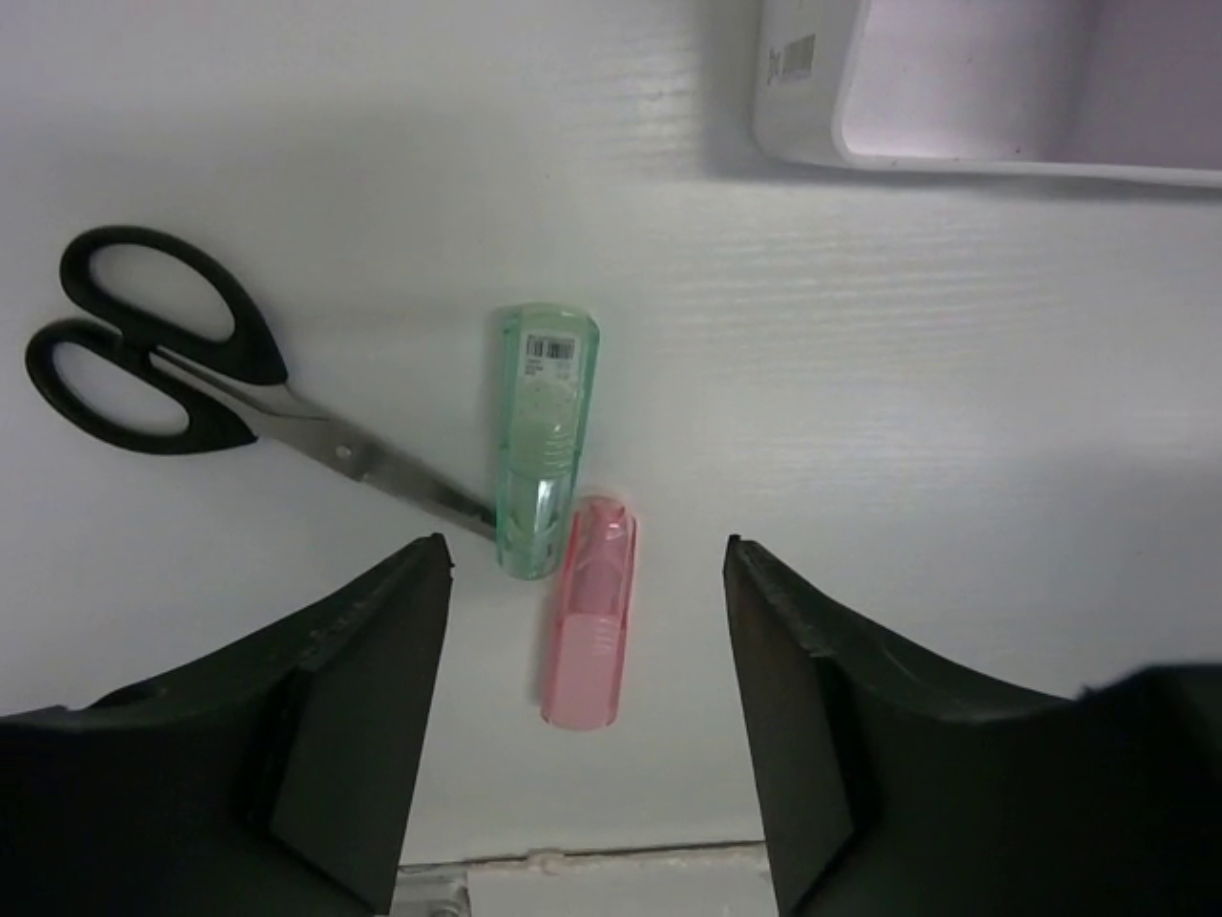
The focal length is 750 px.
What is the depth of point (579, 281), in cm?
21.5
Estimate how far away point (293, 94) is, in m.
0.192
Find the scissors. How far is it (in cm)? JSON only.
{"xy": [235, 396], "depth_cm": 21.5}
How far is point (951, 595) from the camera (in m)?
0.264
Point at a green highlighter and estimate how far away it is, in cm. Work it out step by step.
Location: (548, 339)
Edge pixels: (501, 439), (582, 443)
Size in the image = sqrt((582 - 501)^2 + (443 - 439)^2) = 81 px
Physical size: about 2.3 cm
Distance from the camera = focal length * physical size / size in the image = 750 * 2.3 / 81 = 21.3 cm
